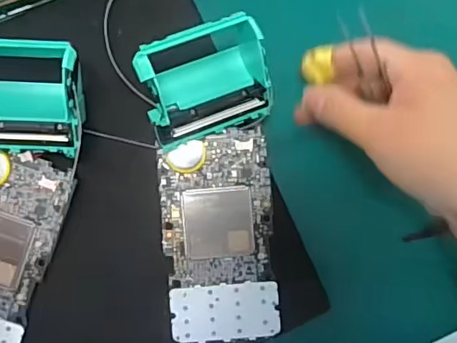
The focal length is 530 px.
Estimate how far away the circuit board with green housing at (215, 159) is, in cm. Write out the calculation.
Edge pixels: (197, 25), (243, 341)
Actual span ≈ 18.8 cm
Span in the image = √((243 − 197)² + (341 − 25)²) = 319 px
Distance = focal length × actual span / span in the image = 530 × 18.8 / 319 = 31.2 cm
